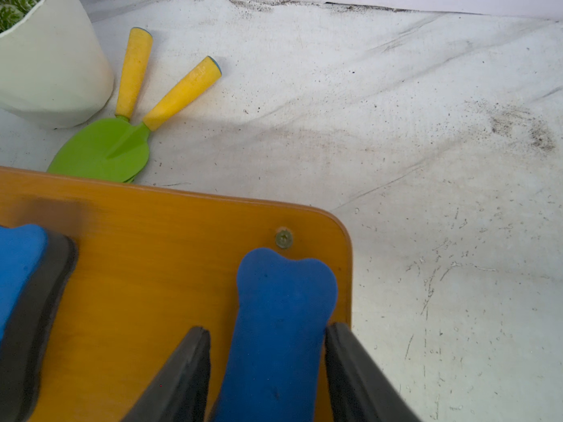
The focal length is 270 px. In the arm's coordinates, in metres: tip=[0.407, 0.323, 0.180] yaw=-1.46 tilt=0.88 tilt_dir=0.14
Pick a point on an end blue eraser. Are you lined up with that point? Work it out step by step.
End blue eraser: at (281, 295)
Where the gripper would land if lowered vertically: (267, 339)
Offset right in the picture ≈ 0.005 m
Offset up in the picture ≈ 0.014 m
Picture right, in the arm's axes = (cos(yaw), sin(yaw)) = (cos(-1.46), sin(-1.46)) = (0.111, -0.994)
Picture up, in the arm's axes = (-sin(yaw), cos(yaw)) = (0.994, 0.111)
Move = offset right · picture right + offset up · picture up = 0.005 · (0.111, -0.994) + 0.014 · (0.994, 0.111) = (0.014, -0.003) m
Goal = tip + move = (0.407, 0.323) + (0.014, -0.003) = (0.421, 0.320) m
Distance to move = √(0.014² + (-0.003)²) = 0.014 m
Lined up (within 0.02 m)? 0.014 < 0.02, so yes
